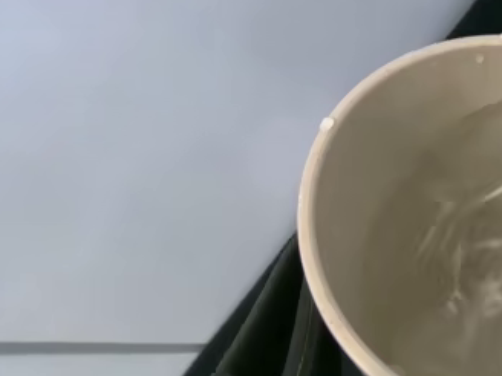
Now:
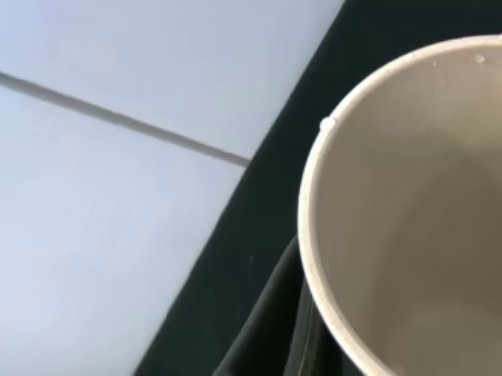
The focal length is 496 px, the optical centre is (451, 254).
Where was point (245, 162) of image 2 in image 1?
[199, 351]
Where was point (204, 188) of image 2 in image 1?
out of view
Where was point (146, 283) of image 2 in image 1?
out of view
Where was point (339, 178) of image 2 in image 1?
on the gripper
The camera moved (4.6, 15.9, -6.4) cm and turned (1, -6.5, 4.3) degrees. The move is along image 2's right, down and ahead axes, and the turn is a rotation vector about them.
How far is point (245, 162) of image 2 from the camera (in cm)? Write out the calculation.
In image 1: (199, 351)
Lens distortion: small
With the camera's turn undone = (199, 351) rotated by (-1, 6.5, -4.3) degrees = (273, 371)
Shift in y = 371 - 162 = 209 px
Pixels from centre = 371 - 254 = 117 px
Depth = (focal length * move down - pixels from centre * move ahead) / shift = (496 * 15.9 - 117 * (-6.4)) / 209 = (7886.4 - (-748.8)) / 209 = 8635.2 / 209 = 41.3 cm
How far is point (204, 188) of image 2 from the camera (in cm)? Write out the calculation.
In image 1: out of view, so can't triangulate
Estimated depth: about 39.9 cm
